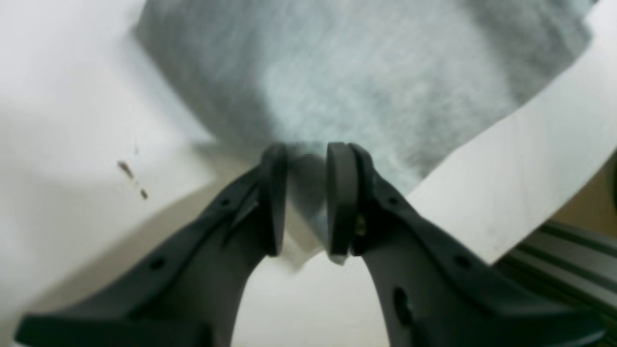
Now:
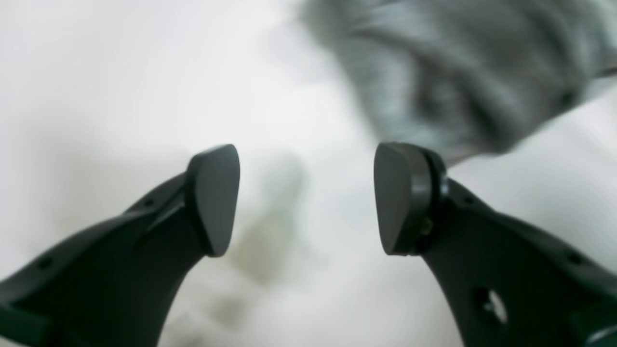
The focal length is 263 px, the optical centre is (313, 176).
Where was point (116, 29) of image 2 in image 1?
out of view
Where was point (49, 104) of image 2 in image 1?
out of view
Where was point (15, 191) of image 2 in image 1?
out of view
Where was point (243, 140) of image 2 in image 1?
out of view
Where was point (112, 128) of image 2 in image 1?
out of view
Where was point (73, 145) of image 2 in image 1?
out of view
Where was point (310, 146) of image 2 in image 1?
out of view
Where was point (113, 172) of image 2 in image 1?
out of view
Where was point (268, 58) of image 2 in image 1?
out of view
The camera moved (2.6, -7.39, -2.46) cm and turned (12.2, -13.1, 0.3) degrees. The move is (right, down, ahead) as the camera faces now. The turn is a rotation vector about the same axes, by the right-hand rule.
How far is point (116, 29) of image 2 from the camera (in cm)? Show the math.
In image 1: out of view, so can't triangulate
Depth by eye ≈ 19.7 cm
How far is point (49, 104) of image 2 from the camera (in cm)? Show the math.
In image 1: out of view, so can't triangulate
Depth by eye ≈ 19.7 cm
